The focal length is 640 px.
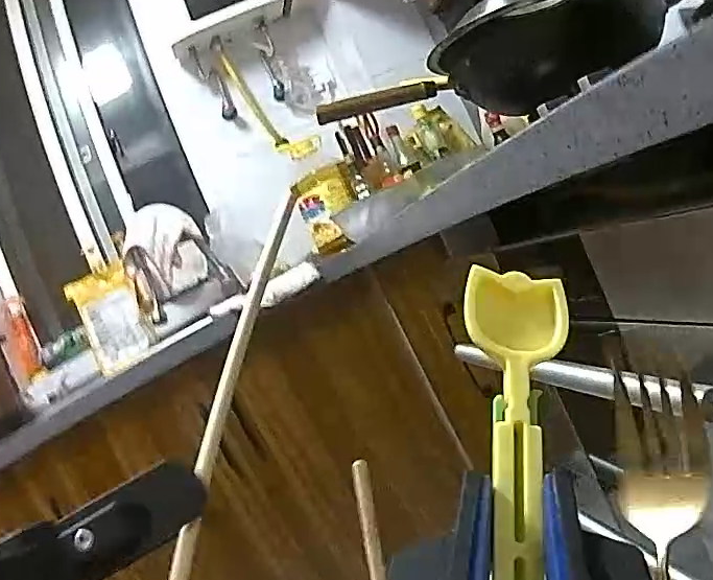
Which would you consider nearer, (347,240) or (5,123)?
(347,240)

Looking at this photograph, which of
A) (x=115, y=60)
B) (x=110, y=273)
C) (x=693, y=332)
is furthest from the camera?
(x=115, y=60)

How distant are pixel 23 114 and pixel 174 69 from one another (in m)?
0.559

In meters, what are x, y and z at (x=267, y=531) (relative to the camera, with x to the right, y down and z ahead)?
(-0.201, 0.489, 1.262)

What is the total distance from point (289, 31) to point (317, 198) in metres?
0.572

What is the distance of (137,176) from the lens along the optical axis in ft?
6.318

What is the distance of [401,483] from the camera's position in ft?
4.305

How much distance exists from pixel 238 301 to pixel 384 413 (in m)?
0.375

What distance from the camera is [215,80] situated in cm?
180.4

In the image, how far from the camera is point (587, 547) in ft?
0.296

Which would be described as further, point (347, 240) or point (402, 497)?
point (347, 240)

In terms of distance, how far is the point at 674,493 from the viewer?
0.154 metres

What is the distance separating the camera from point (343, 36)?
1.677 m

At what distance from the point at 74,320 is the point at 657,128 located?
189.0cm

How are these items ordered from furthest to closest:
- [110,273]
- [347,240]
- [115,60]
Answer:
[115,60], [110,273], [347,240]

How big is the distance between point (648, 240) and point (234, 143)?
1.586 meters

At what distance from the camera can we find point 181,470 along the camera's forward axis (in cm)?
17.4

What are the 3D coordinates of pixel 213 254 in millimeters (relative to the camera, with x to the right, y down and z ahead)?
(-384, -96, 1684)

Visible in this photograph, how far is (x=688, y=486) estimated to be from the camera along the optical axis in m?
0.153

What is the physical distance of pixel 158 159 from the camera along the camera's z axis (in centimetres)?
193.3

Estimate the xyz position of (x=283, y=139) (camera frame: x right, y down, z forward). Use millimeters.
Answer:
(-219, -425, 1800)

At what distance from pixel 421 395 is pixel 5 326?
1.306 metres

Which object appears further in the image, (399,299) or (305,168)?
(305,168)
